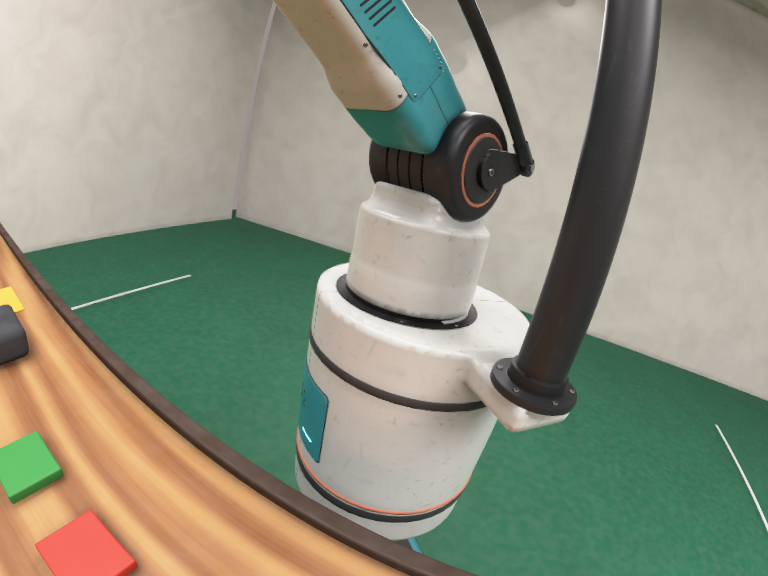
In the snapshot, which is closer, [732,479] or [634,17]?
[634,17]

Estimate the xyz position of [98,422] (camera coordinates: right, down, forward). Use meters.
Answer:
(-0.377, 0.177, 0.377)

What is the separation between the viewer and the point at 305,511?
0.345 metres

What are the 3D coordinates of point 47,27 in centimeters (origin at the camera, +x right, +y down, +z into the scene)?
(-280.3, -217.0, 169.3)

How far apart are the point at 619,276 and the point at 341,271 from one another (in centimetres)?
353.5

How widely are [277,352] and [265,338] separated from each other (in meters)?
0.165

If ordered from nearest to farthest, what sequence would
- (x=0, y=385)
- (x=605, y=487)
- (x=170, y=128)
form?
(x=0, y=385)
(x=605, y=487)
(x=170, y=128)

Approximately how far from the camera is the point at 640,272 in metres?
3.072

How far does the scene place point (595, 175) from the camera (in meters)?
0.252

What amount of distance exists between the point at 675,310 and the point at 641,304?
15.53 inches

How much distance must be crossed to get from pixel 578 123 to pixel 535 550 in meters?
3.425

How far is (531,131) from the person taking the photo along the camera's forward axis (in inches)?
126.92

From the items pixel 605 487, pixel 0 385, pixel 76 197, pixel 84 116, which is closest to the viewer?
pixel 0 385

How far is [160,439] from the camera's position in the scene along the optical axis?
39.5 cm

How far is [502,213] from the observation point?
3.534 meters

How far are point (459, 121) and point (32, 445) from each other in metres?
0.610

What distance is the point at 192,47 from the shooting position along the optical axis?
10.418 ft

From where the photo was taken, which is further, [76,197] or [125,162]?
[125,162]

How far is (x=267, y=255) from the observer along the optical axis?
362.8 cm

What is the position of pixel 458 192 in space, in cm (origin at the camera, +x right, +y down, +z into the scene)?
(7.6, -9.7, 37.1)

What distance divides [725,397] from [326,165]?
5.010 metres

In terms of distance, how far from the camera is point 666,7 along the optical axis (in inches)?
88.81
